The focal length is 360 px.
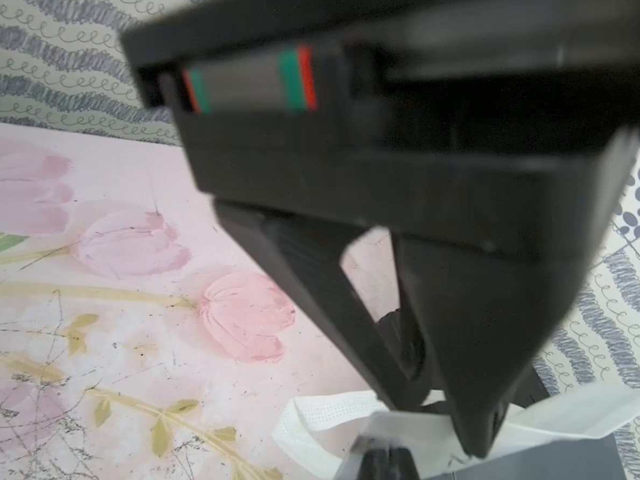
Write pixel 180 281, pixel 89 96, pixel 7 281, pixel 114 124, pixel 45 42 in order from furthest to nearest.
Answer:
pixel 114 124
pixel 89 96
pixel 45 42
pixel 180 281
pixel 7 281

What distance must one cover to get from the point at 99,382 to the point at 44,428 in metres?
0.044

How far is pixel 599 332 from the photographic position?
0.414m

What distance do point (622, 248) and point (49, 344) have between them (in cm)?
60.7

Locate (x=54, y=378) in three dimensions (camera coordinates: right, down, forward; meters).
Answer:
(-0.211, 0.106, 0.333)

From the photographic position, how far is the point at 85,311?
37.2 centimetres

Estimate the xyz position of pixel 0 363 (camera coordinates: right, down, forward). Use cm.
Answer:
(-24.3, 9.1, 32.7)

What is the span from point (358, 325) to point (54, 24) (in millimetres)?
509

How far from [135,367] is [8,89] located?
1.126 feet

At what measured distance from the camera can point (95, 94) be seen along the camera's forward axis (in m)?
0.514

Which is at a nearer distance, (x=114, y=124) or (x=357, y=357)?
(x=357, y=357)

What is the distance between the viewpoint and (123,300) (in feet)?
1.283

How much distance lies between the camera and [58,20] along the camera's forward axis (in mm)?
443

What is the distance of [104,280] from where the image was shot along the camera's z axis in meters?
0.396

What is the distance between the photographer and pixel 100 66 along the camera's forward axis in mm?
490

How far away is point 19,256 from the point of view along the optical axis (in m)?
0.381

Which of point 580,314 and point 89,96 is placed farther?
point 89,96

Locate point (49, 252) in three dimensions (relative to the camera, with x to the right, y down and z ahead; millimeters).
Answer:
(-248, 13, 393)

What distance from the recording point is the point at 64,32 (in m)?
0.452

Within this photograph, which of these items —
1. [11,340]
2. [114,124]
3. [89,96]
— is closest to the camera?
[11,340]

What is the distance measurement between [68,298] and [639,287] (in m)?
0.611

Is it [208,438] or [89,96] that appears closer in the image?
[208,438]

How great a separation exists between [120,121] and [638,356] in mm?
727
